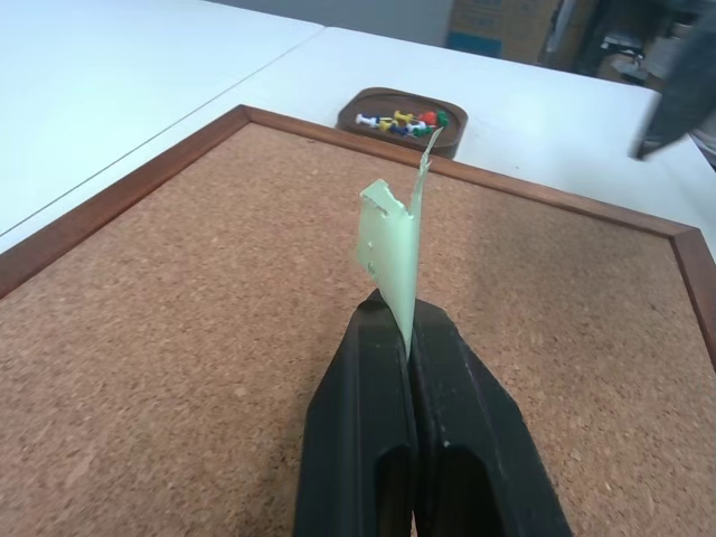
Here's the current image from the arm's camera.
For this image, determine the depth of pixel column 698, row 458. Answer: 139 mm
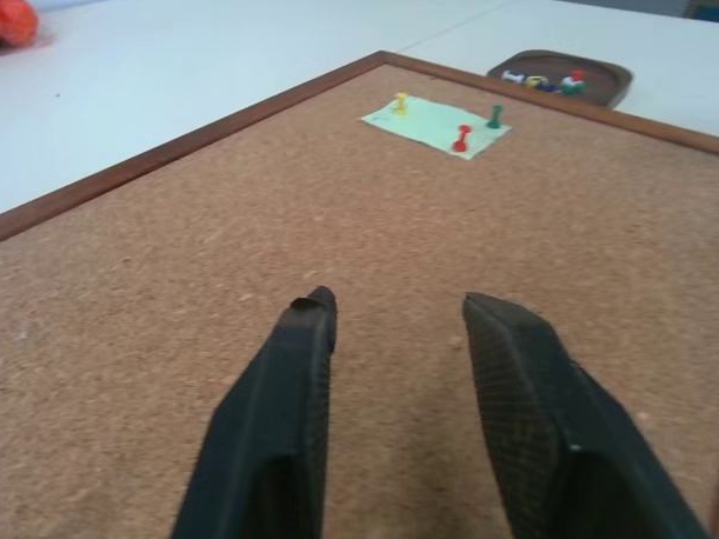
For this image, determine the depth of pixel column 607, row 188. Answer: 216 mm
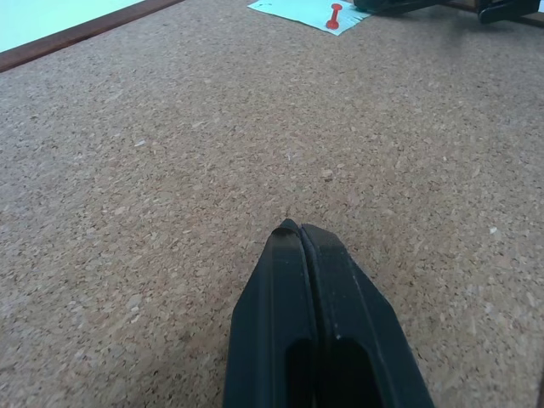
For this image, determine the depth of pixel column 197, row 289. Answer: 94 mm
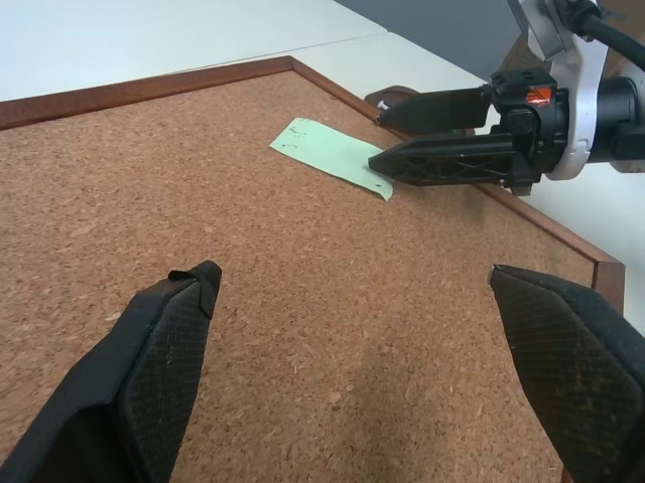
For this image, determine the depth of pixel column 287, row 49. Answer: 373 mm
